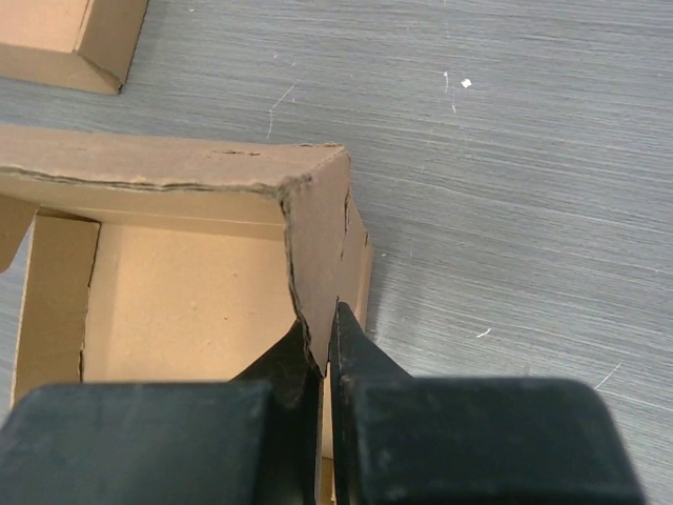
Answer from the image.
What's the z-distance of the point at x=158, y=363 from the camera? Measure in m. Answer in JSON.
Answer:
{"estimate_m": 0.323}
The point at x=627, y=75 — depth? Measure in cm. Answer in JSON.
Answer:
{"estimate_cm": 32.6}
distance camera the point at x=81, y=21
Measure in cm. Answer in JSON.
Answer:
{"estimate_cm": 36.8}
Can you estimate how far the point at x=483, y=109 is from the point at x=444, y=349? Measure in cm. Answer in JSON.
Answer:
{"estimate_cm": 20.3}
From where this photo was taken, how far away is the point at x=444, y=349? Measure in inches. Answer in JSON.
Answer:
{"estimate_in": 13.2}
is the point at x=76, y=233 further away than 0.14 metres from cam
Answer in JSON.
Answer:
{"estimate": true}
